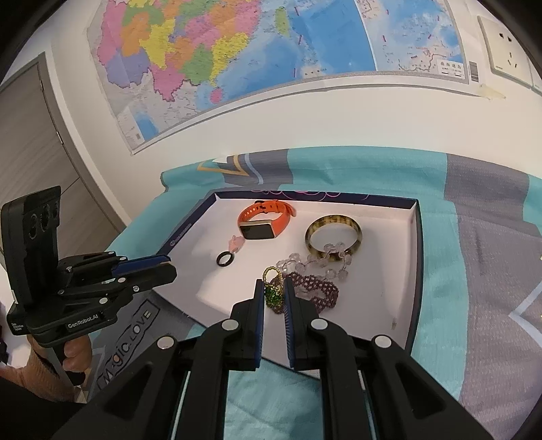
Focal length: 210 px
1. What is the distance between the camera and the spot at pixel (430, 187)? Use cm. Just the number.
22.9
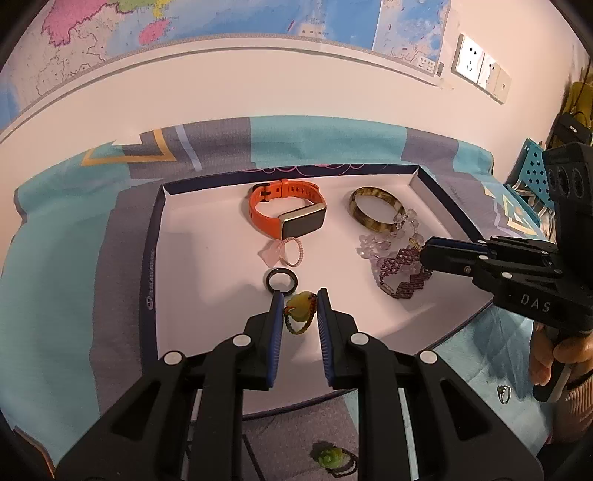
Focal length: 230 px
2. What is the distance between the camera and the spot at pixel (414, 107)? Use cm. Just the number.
30.5
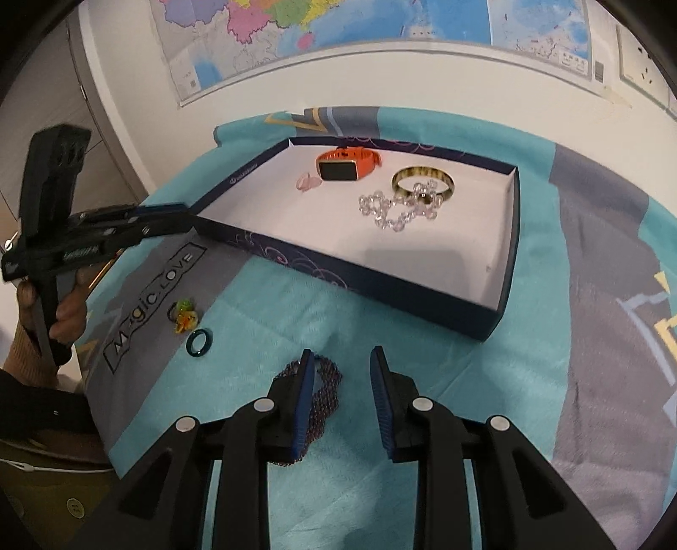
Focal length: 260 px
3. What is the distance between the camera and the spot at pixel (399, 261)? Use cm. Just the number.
18.1
